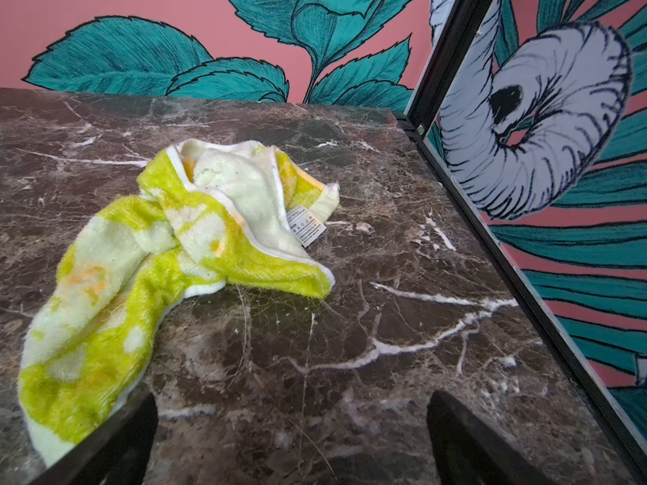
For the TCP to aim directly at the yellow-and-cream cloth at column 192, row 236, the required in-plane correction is six centimetres to the left and two centimetres up.
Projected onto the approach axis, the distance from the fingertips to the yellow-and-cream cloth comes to nine centimetres.
